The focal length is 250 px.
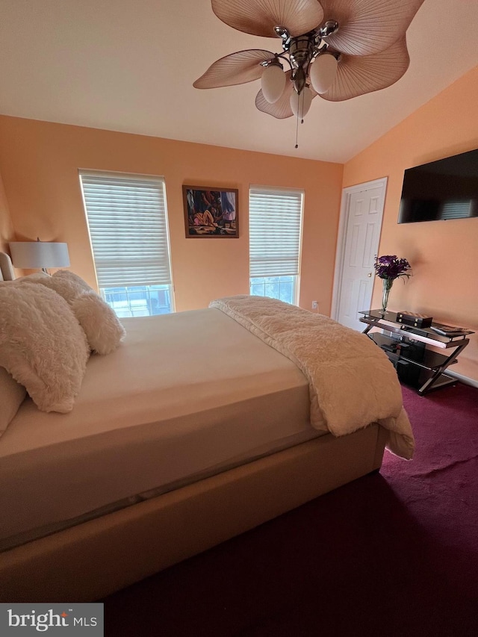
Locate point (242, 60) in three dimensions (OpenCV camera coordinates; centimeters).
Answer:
(2, -130, 129)

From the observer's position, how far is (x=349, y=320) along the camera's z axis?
398 centimetres

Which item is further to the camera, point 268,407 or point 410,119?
point 410,119

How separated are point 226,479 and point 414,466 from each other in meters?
1.30

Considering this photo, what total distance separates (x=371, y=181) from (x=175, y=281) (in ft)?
9.25

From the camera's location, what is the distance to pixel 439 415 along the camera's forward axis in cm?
207

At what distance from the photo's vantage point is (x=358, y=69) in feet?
4.47

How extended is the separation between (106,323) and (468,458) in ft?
7.92

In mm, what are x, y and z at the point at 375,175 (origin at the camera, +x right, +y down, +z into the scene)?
(1729, -1809, 3234)

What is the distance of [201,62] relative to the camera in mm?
1913

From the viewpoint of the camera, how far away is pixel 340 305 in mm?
4090

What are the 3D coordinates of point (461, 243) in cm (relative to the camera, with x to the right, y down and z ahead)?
(215, -72, 246)

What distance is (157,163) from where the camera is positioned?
2750mm

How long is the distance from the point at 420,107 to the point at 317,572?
12.9ft

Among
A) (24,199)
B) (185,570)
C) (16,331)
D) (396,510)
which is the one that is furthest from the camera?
(24,199)

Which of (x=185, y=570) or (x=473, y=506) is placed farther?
(x=473, y=506)

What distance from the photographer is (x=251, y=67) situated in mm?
1362

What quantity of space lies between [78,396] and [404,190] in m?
3.53

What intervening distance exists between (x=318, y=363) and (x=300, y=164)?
322 cm

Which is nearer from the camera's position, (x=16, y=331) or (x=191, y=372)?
(x=16, y=331)

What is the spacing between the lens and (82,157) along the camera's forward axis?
8.17 feet

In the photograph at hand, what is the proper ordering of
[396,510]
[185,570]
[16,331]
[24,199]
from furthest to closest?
[24,199], [396,510], [185,570], [16,331]

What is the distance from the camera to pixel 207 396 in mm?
1008
